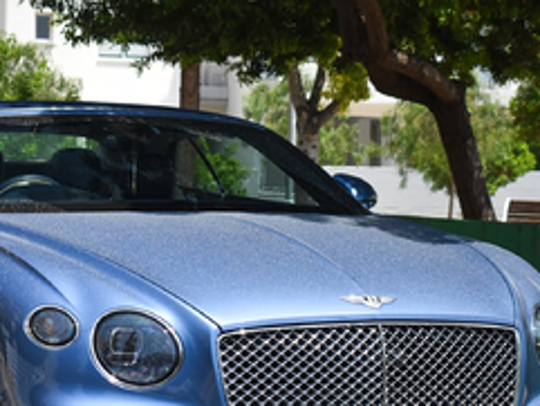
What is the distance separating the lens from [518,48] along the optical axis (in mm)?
15751

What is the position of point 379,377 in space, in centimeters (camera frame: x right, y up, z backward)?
(34, -54, -458)

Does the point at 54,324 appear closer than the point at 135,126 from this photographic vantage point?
Yes

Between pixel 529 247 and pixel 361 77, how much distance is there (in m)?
13.7

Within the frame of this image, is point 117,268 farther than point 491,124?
No

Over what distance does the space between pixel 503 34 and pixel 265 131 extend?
9414 millimetres

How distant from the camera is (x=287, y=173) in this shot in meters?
6.37

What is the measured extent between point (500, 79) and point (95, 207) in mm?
11615

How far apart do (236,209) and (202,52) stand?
920cm

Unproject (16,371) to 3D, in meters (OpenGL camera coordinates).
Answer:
(-0.78, -0.52, -4.55)

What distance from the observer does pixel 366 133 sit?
79587 millimetres

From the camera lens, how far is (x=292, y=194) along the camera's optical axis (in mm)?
6256

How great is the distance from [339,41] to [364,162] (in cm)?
4099

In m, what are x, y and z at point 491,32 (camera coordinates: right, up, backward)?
(2.32, 1.78, -15.76)

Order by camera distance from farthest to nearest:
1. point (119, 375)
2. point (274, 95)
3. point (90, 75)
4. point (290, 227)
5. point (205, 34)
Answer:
point (274, 95) → point (90, 75) → point (205, 34) → point (290, 227) → point (119, 375)

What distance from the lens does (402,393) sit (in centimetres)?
462

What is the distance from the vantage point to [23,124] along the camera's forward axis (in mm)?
6031

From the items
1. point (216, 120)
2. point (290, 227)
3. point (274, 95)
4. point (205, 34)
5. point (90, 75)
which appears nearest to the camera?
point (290, 227)

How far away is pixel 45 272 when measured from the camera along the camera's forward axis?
15.3 feet

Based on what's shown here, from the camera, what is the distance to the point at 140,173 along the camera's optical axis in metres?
5.95

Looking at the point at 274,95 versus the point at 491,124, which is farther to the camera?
the point at 274,95

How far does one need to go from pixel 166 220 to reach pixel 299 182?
1.05 meters

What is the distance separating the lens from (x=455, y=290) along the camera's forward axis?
4926 mm
